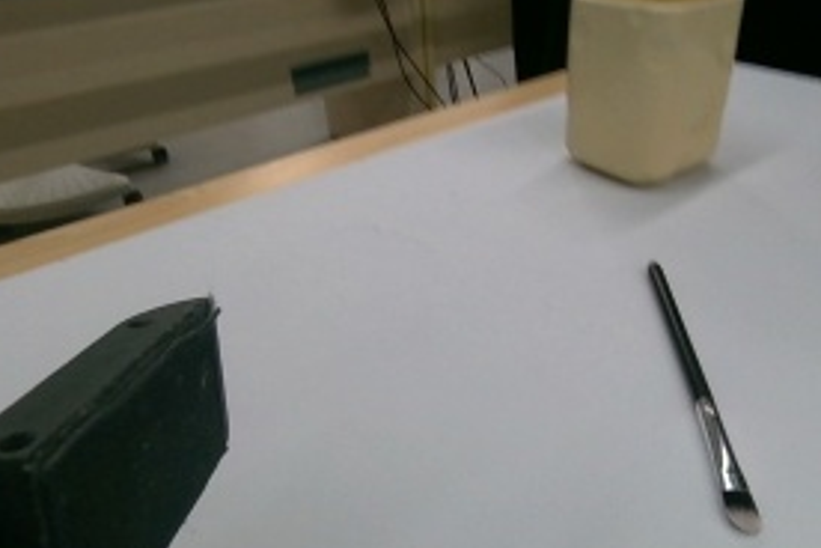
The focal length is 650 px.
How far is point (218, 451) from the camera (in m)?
0.091
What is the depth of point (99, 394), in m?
0.067
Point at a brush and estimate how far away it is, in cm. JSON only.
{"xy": [703, 397], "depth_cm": 24.8}
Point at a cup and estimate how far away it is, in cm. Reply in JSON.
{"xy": [649, 72], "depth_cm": 36.6}
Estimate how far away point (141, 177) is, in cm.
194.5
